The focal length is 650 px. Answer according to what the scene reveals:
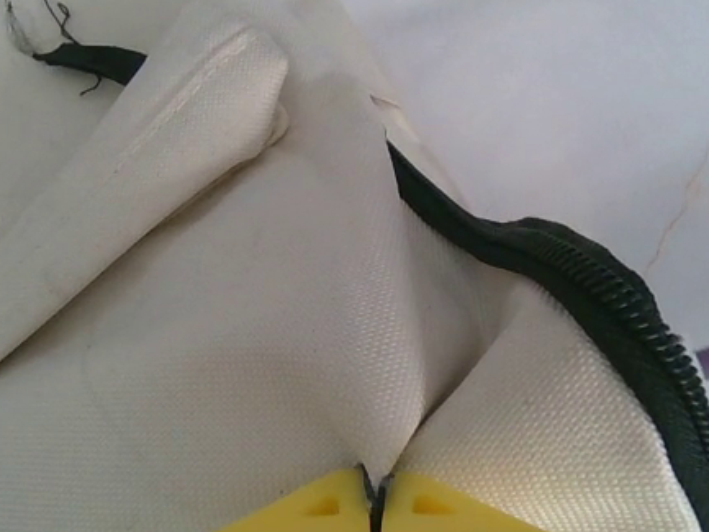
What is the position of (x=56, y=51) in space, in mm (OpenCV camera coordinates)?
(-123, -89, 268)

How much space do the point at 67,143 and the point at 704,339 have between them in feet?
1.090

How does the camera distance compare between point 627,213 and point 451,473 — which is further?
point 627,213

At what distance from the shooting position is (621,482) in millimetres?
83

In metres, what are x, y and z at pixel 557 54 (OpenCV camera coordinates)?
(0.110, -0.115, 0.346)

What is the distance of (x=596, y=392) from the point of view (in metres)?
0.085

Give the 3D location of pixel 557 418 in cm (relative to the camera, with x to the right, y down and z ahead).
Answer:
(2.8, 2.1, 8.7)

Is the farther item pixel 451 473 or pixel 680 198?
pixel 680 198

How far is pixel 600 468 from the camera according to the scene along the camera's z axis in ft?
0.276

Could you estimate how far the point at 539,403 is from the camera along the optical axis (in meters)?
0.088

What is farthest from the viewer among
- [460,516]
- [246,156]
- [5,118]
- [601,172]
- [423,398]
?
[601,172]

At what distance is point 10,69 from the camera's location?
0.266 meters

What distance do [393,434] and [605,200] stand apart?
282 millimetres

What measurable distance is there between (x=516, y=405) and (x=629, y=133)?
307 mm

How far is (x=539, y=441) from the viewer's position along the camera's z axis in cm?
8.7

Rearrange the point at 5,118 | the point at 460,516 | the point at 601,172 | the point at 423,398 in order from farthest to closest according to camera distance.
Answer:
the point at 601,172
the point at 5,118
the point at 423,398
the point at 460,516

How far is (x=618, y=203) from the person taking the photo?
1.128 feet

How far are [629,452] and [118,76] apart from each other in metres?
0.243

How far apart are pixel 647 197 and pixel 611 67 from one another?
0.075 meters

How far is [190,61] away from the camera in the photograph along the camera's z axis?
19.5cm

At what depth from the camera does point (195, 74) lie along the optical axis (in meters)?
0.194

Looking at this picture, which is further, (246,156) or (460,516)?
(246,156)

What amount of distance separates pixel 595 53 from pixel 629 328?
31.1 centimetres
